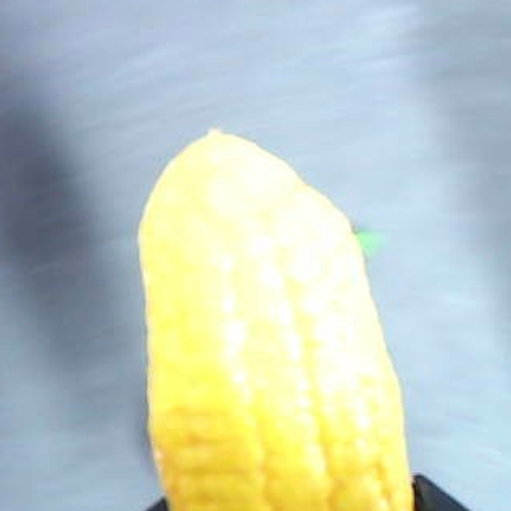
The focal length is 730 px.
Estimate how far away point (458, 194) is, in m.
0.445
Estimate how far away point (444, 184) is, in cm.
44.2
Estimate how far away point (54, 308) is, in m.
0.343
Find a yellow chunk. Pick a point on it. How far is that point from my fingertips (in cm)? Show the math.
Where the fingertips would meet: pixel (306, 500), depth: about 13.3 cm
Yellow chunk: pixel (274, 403), depth: about 11.8 cm
Ahead = object depth - fingertip depth = 11.8 - 13.3 = -1.5 cm
Right of the fingertips: about -0.5 cm
Down from the fingertips: about -1.9 cm
Total distance = sqrt(ahead^2 + right^2 + down^2) = sqrt((-1.5)^2 + (-0.5)^2 + (-1.9)^2) = 2.5 cm
